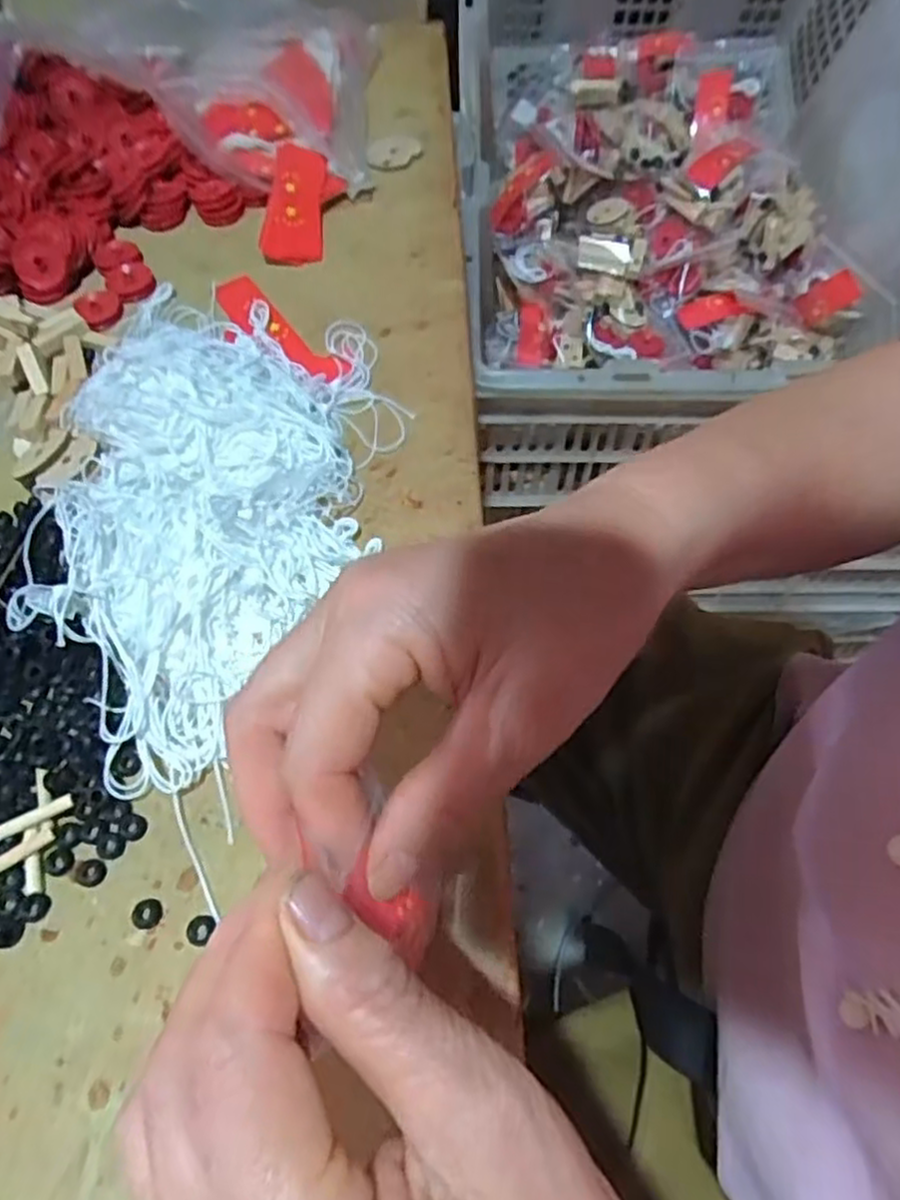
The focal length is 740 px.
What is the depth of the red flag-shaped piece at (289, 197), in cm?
46.1
